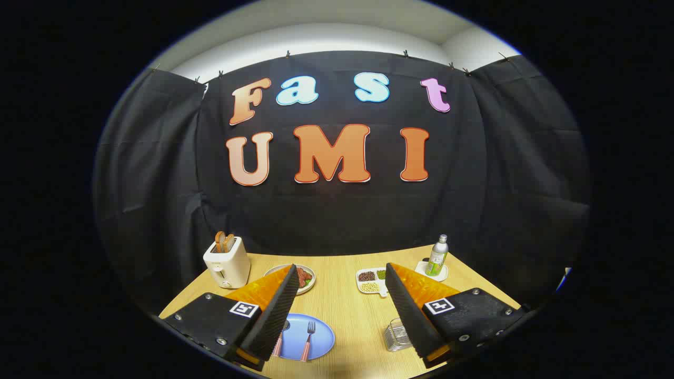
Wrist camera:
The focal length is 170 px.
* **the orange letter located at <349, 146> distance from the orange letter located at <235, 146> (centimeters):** 63.6
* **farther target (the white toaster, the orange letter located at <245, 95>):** orange letter
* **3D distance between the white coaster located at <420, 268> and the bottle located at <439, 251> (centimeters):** 15.6
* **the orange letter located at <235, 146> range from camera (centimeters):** 79.4
